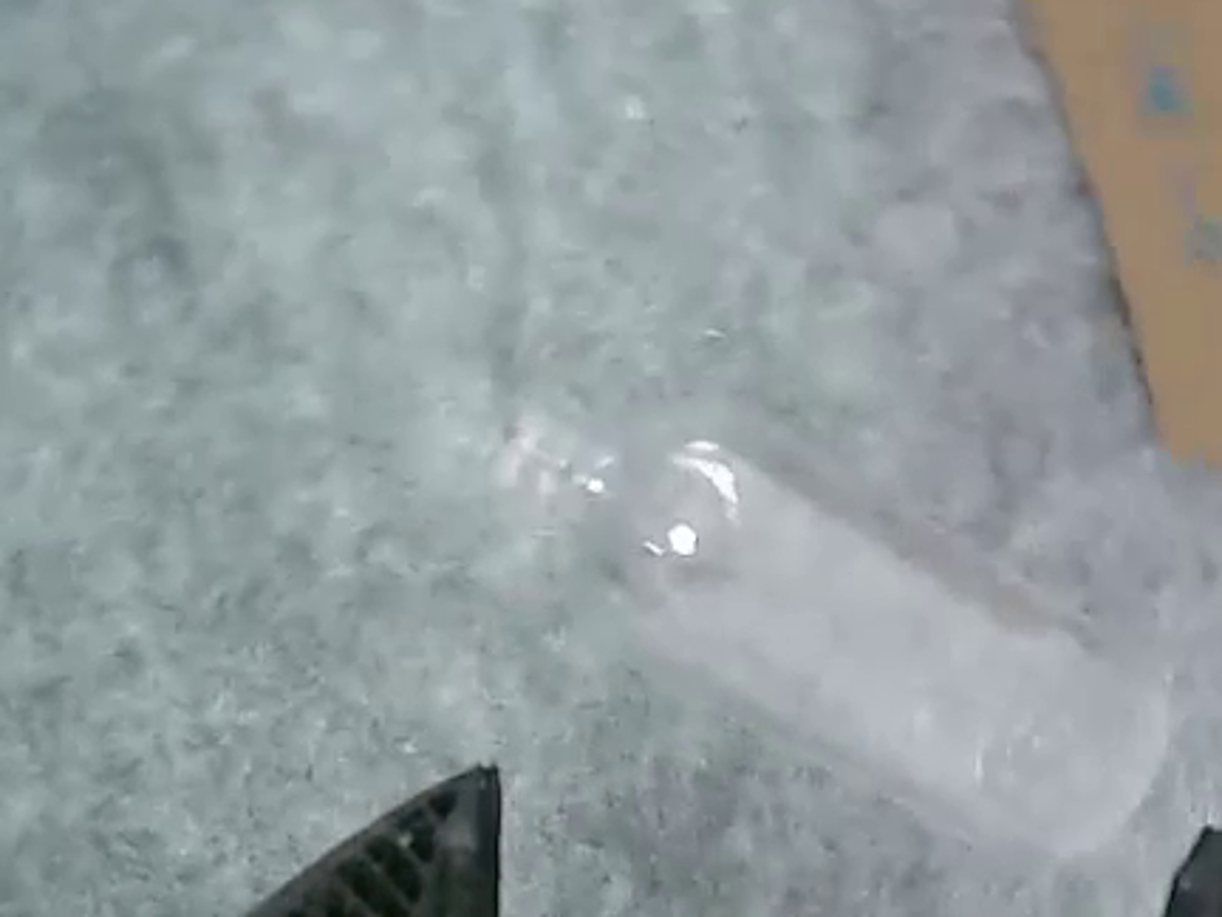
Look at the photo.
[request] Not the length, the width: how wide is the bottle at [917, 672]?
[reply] about 4cm
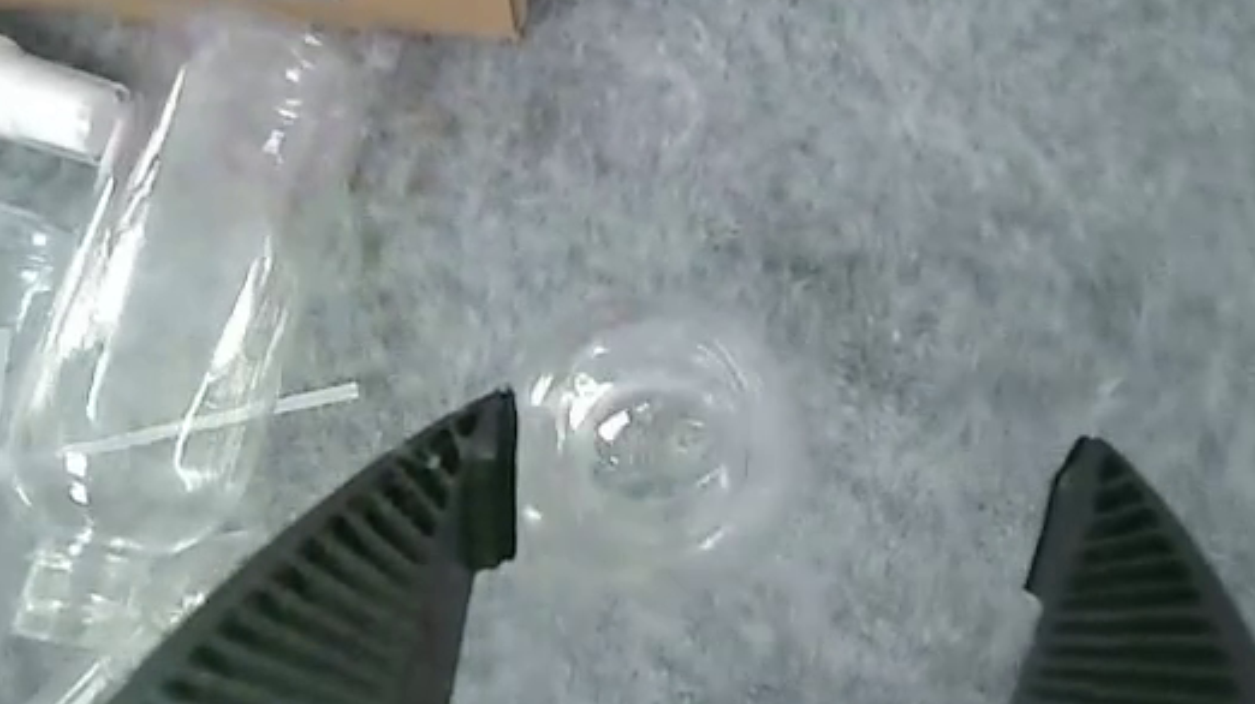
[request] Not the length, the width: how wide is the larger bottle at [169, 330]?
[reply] about 5cm
